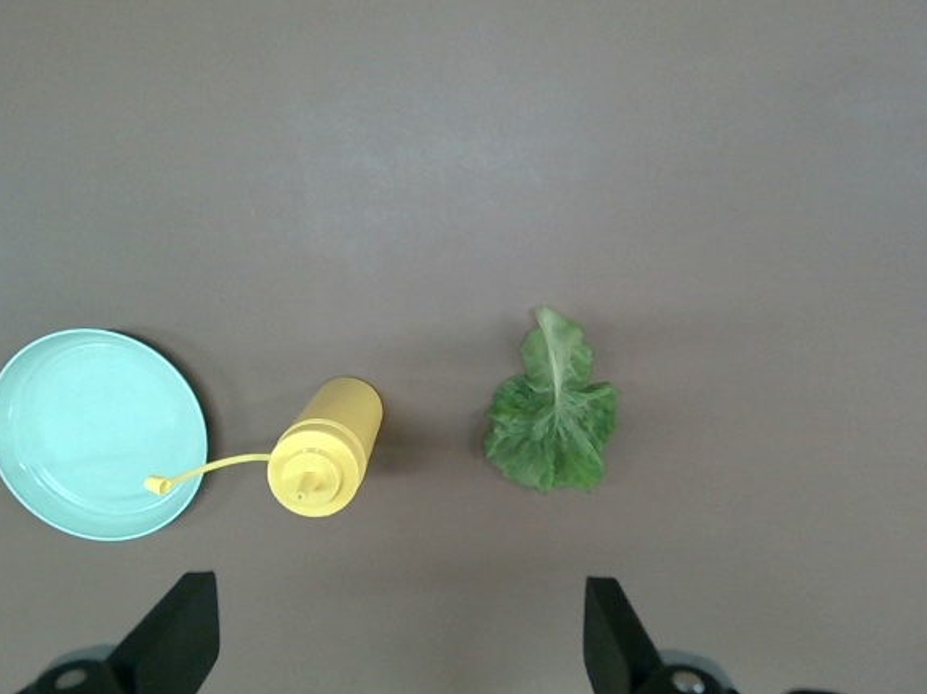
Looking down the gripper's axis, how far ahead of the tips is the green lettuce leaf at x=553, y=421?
38.8 cm
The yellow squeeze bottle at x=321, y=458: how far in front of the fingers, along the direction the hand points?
23.6 cm
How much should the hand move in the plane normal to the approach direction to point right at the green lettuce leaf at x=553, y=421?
Right by 10.7 cm, down by 3.7 cm
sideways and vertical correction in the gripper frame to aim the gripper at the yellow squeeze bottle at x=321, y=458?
Left by 6.9 cm, down by 2.9 cm
